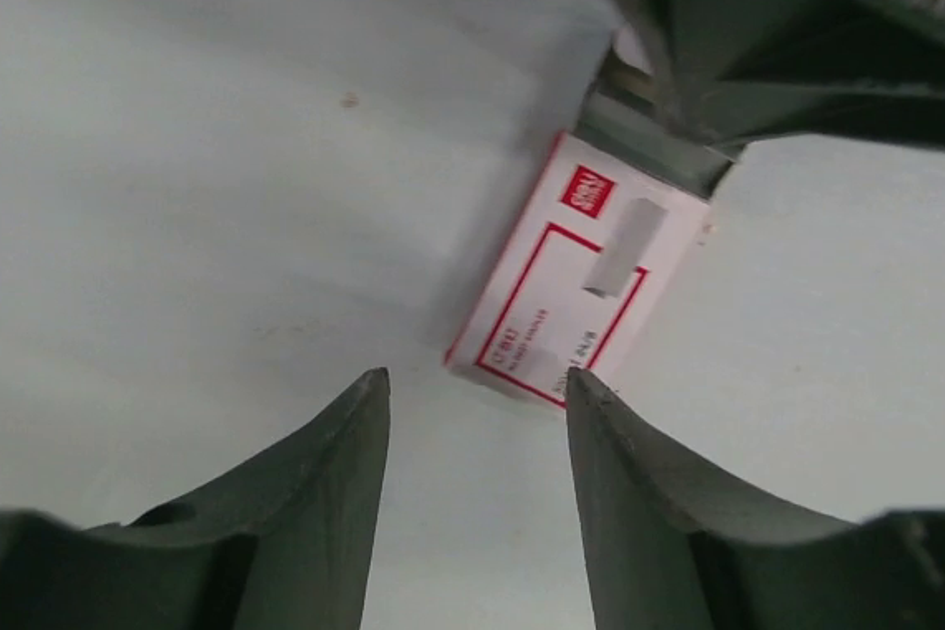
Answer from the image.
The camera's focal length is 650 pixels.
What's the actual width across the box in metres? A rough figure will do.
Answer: Something like 0.04 m.
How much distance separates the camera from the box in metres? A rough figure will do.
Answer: Its depth is about 0.15 m.
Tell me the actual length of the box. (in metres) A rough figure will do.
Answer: I'd guess 0.06 m.
